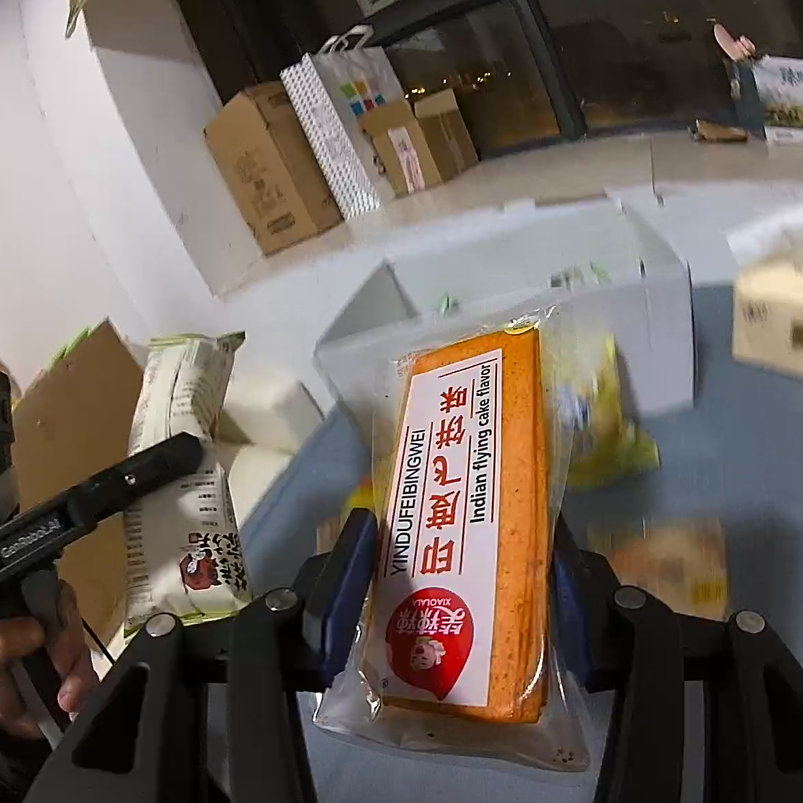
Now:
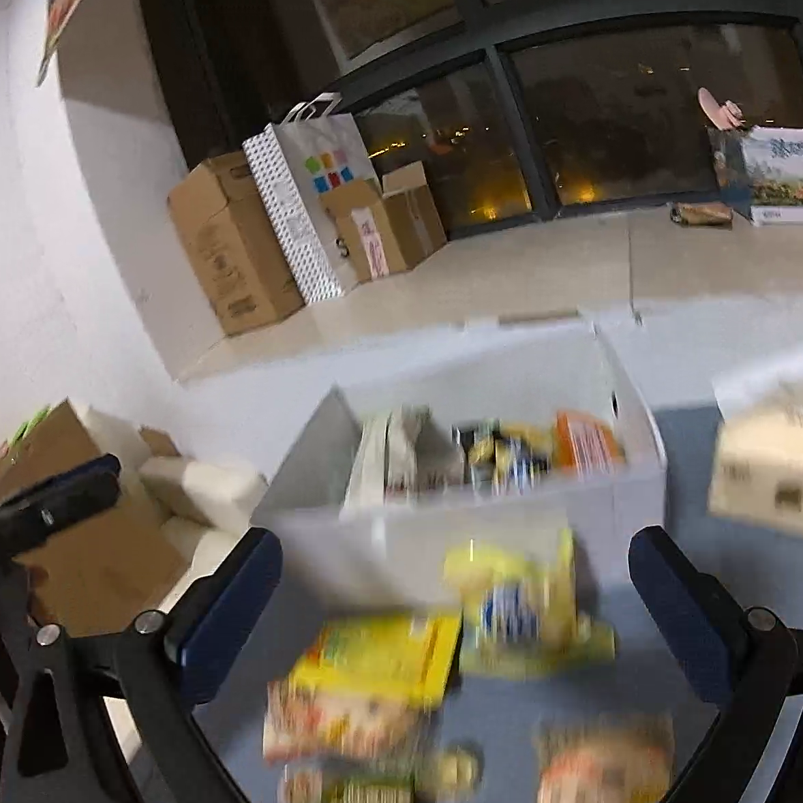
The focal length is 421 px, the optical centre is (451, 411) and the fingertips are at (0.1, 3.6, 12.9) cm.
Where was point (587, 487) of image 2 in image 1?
[621, 285]
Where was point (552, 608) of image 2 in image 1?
[601, 397]
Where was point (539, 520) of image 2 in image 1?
[584, 328]
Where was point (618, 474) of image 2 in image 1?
[650, 278]
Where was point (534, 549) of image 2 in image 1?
[581, 352]
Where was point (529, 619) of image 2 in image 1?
[581, 410]
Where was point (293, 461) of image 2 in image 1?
[347, 316]
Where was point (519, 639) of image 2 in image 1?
[574, 430]
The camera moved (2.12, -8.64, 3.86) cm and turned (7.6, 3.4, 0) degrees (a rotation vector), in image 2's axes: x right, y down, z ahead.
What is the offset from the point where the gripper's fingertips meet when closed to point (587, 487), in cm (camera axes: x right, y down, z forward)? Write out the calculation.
Same point in image 1: (621, 285)
Lens distortion: too large to triangulate
Depth ≈ 22.1 cm
Right of the camera ≈ 7.5 cm
Down from the camera ≈ 4.2 cm
Offset = (right, down, depth) - fingertips = (7.5, 4.2, 22.1) - (0.1, 3.6, 12.9) = (7.4, 0.6, 9.2) cm
Would the fingertips close on that exact spot? no
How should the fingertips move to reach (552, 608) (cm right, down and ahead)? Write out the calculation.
Same point in image 1: (601, 397)
Lens distortion: too large to triangulate
Depth ≈ 21.3 cm
Right of the camera ≈ 5.7 cm
Down from the camera ≈ 11.1 cm
Offset = (right, down, depth) - fingertips = (5.7, 11.1, 21.3) - (0.1, 3.6, 12.9) = (5.6, 7.5, 8.4) cm
Would the fingertips close on that exact spot? no
